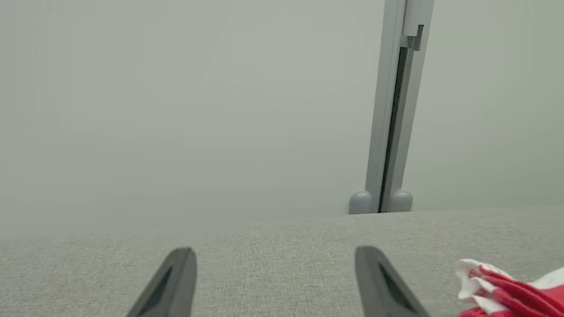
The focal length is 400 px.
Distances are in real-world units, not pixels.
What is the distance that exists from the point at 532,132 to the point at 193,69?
0.573m

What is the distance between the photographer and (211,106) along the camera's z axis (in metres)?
0.644

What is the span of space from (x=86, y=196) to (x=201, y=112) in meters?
0.250

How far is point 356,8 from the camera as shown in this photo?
2.009 ft

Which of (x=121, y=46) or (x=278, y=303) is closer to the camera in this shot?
(x=278, y=303)

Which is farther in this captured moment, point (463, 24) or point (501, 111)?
point (501, 111)

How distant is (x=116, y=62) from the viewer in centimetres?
61.0

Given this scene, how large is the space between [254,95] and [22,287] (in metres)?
0.438

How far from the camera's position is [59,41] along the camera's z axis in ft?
1.945

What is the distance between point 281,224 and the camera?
36.9 centimetres

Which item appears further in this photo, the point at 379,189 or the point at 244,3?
the point at 379,189

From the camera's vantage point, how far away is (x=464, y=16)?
621mm

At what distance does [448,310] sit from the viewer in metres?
0.233

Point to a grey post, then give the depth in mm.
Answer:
(397,66), 650 mm

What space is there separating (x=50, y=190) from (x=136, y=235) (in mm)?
409

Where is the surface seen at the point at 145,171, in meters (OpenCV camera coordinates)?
(-0.227, 0.022, 0.672)

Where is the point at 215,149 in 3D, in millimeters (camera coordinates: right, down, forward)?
(-109, -13, 668)

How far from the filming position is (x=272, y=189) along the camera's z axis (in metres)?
0.703
